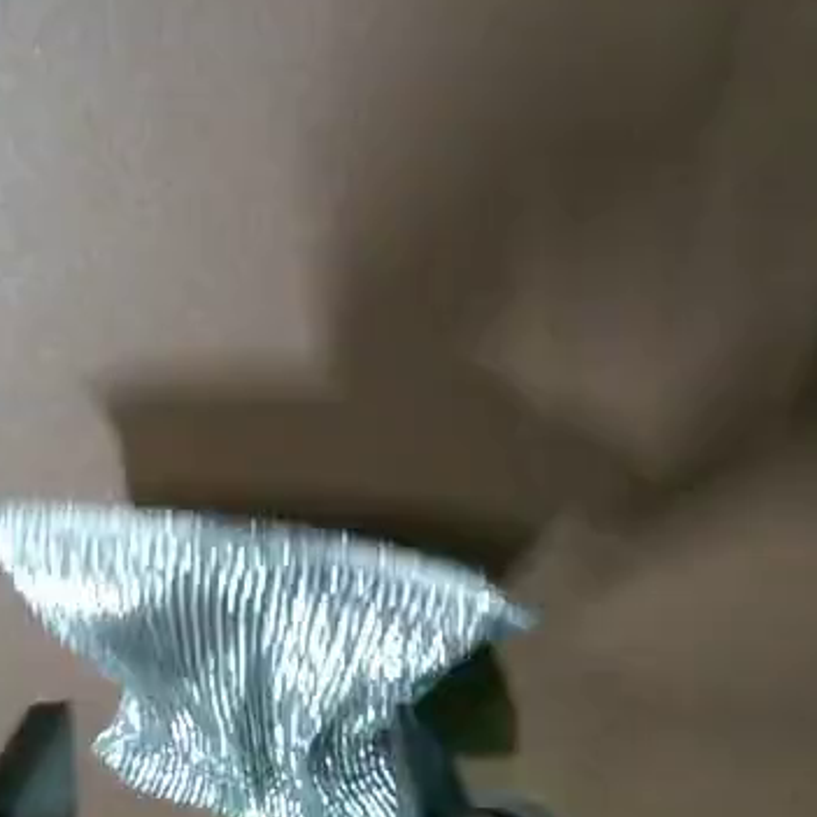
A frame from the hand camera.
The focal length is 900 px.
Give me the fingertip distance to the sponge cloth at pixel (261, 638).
23 millimetres.
